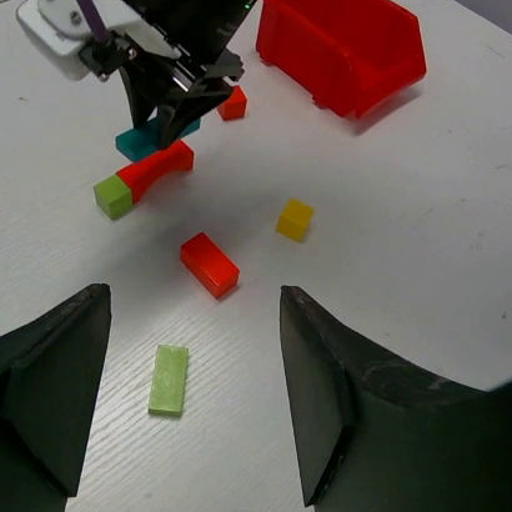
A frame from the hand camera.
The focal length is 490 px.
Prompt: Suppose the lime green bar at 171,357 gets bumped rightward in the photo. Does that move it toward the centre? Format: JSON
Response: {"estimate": "yes"}

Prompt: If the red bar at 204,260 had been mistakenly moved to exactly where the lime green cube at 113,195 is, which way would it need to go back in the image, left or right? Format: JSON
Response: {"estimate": "right"}

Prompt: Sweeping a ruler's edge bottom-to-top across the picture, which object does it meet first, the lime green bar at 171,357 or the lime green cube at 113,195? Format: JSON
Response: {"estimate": "the lime green bar"}

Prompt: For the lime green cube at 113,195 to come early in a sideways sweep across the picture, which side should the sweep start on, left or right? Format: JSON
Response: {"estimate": "left"}

